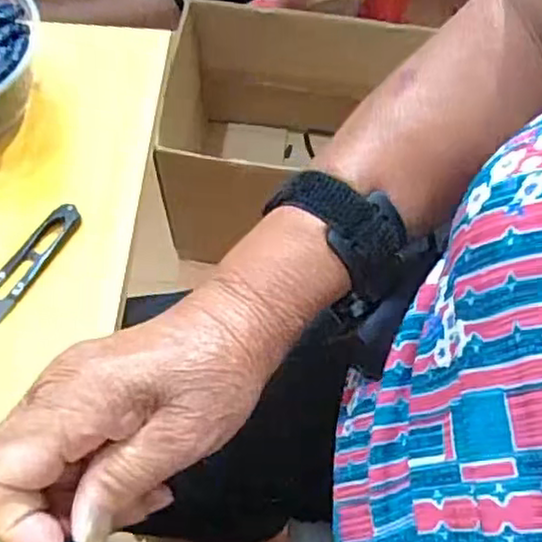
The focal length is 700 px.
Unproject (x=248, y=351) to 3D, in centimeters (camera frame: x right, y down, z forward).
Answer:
(-0.9, 3.3, 28.4)

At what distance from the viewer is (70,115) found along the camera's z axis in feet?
1.61

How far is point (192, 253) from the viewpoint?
100.2 centimetres

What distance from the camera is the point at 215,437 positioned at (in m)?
0.27

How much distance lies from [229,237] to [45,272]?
579 millimetres

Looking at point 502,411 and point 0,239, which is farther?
point 0,239

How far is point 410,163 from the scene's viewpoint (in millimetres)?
313

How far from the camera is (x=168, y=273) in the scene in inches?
39.08

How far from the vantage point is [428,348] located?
11.15 inches

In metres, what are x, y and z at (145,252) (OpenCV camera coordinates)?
(-0.172, -0.025, 0.985)

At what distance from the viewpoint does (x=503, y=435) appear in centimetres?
22.6

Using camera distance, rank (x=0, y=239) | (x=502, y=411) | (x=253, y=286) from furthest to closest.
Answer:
(x=0, y=239) > (x=253, y=286) > (x=502, y=411)

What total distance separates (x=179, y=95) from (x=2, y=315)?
24.68 inches

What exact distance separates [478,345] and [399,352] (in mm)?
69

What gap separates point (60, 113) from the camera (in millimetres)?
487

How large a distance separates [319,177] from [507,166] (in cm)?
9.2

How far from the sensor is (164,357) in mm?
265

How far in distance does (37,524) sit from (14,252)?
0.747 ft

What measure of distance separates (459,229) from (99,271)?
26.6cm

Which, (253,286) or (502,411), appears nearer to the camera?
(502,411)

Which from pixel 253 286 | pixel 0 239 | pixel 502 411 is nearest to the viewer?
pixel 502 411

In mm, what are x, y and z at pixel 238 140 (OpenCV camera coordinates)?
(-47, -196, 1055)

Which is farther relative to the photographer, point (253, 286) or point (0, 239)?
point (0, 239)
